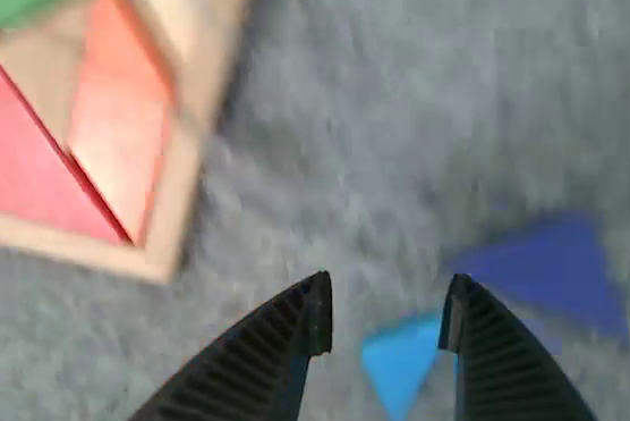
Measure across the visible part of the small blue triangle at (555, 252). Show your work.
True span ≈ 3.1 cm
Opposite edges: (537, 307), (569, 215)
Span in pixels = √((569 − 537)² + (307 − 215)²) = 97 px
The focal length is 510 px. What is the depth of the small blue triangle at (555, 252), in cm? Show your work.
Distance from the camera = focal length × true span ÷ span in pixels = 510 × 3.1 ÷ 97 = 16.3 cm
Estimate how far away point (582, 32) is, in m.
0.152
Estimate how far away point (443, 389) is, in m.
0.187
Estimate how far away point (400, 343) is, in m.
0.171
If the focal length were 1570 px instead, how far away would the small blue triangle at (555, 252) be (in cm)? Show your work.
Distance from the camera = focal length × true span ÷ span in pixels = 1570 × 3.1 ÷ 97 = 50.2 cm
